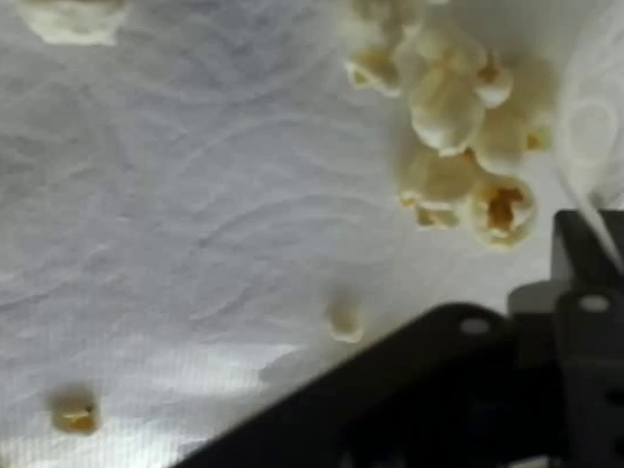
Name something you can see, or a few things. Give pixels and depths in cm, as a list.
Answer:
- paper towel (210, 140): 16.2 cm

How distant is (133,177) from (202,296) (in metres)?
0.035

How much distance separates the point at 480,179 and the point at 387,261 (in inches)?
1.24

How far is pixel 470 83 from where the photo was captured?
161 mm

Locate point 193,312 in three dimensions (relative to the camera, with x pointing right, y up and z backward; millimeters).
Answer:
(-25, -17, -189)

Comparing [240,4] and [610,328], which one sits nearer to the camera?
[610,328]

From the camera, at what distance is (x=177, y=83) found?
15.3 centimetres

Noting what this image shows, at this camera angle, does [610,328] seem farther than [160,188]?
No

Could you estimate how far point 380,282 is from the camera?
198 millimetres

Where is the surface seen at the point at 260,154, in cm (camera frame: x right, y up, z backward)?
(-1.0, 1.6, -16.6)

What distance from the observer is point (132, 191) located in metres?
0.166

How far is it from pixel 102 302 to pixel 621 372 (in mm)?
114

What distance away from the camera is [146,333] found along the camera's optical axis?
0.190m

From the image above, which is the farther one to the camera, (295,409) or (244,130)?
(244,130)

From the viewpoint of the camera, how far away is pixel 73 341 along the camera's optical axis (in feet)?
0.610

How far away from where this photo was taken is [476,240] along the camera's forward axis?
7.74 inches

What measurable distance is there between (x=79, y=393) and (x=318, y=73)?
0.091 metres

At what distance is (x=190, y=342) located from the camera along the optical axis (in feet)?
0.639
